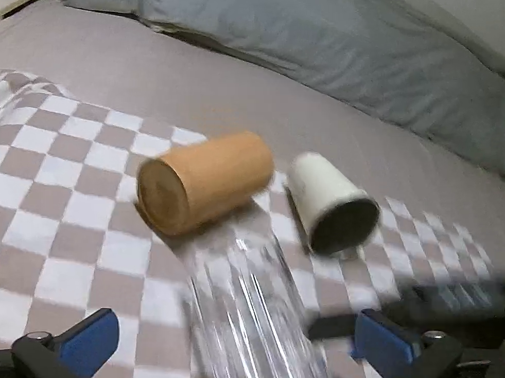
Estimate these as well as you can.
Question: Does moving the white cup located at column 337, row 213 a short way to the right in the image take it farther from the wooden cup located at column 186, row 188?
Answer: Yes

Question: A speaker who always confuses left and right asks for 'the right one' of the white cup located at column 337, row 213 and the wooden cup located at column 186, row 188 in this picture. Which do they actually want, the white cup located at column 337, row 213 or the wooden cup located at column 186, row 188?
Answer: The wooden cup

